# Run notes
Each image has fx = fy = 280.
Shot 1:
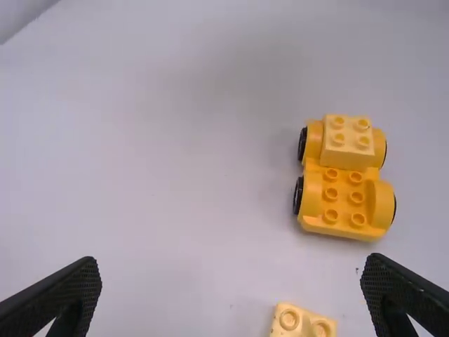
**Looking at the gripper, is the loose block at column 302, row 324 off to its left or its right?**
Right

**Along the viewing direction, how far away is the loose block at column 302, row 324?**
0.140 m

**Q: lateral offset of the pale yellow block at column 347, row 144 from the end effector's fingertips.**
0.078 m right

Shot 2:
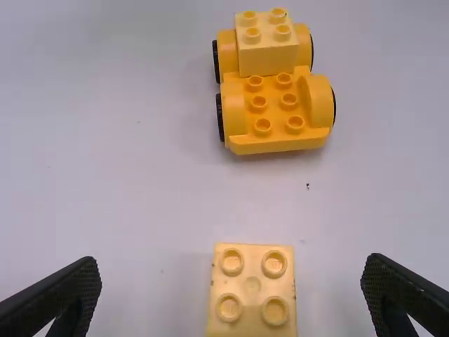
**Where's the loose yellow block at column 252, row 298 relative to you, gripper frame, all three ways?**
0.007 m right / 0.012 m down / 0.002 m back

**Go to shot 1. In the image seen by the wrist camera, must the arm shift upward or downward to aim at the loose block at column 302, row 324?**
Down

